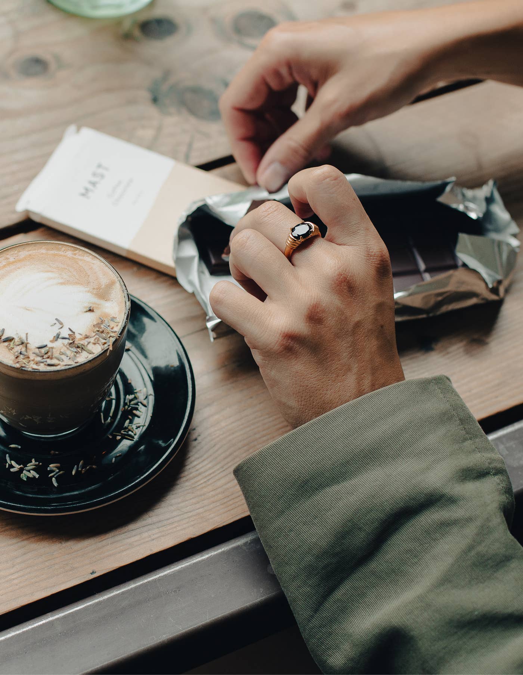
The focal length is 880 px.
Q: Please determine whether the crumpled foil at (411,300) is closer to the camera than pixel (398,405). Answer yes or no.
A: No
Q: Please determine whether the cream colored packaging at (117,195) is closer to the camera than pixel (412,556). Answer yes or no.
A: No
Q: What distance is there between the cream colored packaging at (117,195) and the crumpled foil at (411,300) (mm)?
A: 170 mm
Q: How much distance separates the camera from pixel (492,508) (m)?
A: 0.370 m
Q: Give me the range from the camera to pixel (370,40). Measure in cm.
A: 47.9 cm
